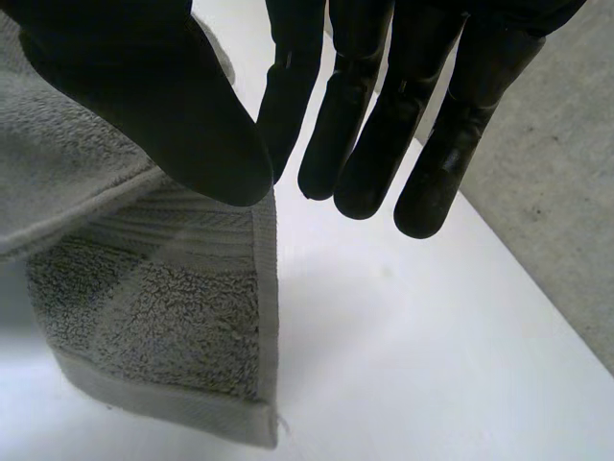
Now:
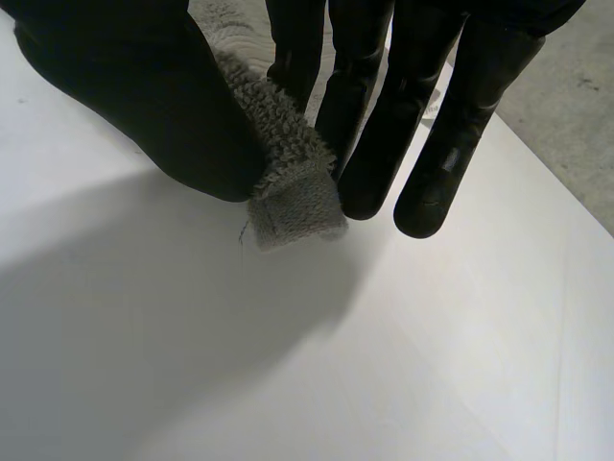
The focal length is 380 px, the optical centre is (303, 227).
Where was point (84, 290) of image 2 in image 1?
out of view
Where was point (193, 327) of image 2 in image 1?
out of view
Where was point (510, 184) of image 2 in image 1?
[563, 434]
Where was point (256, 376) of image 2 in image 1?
out of view
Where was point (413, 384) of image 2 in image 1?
out of view
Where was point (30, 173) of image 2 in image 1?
out of view
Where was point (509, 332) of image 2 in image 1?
out of view
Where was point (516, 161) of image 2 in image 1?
[576, 390]
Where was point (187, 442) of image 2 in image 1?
out of view
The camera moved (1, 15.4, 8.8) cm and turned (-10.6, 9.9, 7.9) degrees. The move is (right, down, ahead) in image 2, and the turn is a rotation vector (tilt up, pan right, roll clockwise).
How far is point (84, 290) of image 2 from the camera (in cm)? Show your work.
Same point in image 1: out of view, so can't triangulate
Depth ≈ 10.9 cm
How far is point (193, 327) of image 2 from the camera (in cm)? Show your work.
Same point in image 1: out of view, so can't triangulate
Depth ≈ 12.1 cm
